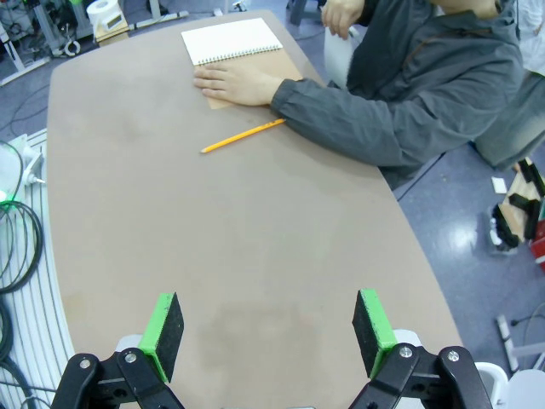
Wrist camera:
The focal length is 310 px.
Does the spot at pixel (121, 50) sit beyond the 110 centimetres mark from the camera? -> No.
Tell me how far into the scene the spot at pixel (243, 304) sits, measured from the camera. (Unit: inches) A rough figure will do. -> About 17 inches.
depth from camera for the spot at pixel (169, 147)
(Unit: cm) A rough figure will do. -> About 52 centimetres.
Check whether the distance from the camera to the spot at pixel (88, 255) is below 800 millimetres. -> Yes.
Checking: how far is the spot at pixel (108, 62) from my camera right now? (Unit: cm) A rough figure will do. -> About 59 centimetres.
